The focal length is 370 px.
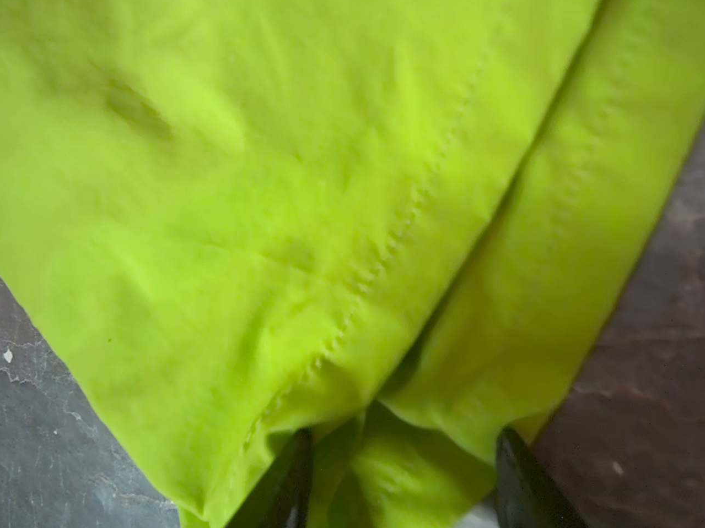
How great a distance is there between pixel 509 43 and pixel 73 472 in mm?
260

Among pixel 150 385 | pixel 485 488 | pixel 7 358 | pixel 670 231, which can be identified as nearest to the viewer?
pixel 670 231

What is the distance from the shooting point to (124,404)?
0.145m

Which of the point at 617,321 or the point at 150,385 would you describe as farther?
the point at 150,385

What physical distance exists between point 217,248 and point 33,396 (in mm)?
179

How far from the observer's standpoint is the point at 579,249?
83 millimetres

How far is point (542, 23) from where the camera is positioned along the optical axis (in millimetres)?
74

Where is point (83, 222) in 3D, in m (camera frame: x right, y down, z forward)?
(-0.096, -0.015, 0.148)

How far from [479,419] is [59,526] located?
0.783ft

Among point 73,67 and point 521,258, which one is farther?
point 73,67

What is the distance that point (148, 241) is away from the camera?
13.0 cm

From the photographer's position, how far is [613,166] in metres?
0.077

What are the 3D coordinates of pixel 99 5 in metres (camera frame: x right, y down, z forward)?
(-0.091, -0.089, 0.144)

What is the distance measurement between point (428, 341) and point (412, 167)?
42mm

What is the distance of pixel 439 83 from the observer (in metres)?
0.085

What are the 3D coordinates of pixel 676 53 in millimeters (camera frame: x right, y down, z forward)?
(69, -42, 69)

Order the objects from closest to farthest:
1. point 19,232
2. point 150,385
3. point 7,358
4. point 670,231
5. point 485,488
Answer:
point 670,231 → point 485,488 → point 150,385 → point 19,232 → point 7,358

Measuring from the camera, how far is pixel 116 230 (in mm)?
138

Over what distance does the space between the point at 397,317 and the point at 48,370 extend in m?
0.205

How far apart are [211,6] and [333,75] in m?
0.049

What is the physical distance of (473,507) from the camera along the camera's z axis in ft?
0.343

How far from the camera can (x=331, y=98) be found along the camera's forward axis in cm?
9.7
